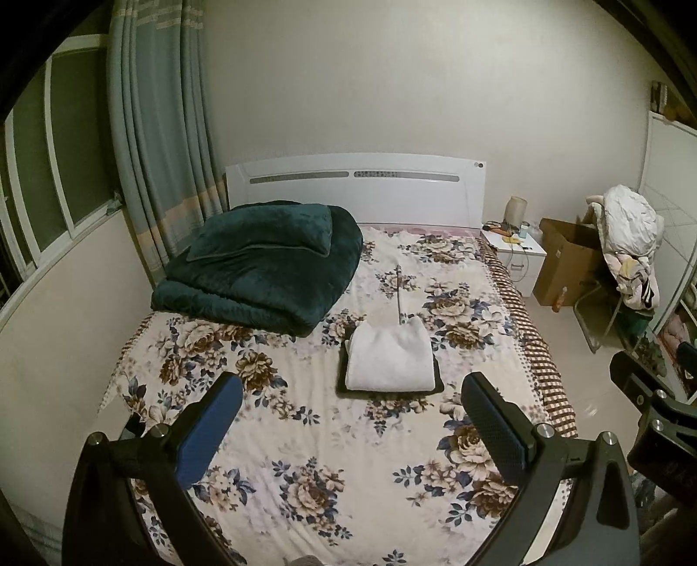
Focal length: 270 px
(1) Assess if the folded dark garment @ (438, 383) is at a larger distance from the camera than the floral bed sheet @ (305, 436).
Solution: Yes
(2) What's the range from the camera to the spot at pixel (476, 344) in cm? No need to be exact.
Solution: Approx. 86 centimeters
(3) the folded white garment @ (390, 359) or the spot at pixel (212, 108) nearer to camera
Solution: The folded white garment @ (390, 359)
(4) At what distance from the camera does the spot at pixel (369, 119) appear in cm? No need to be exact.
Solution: Approx. 138 centimeters
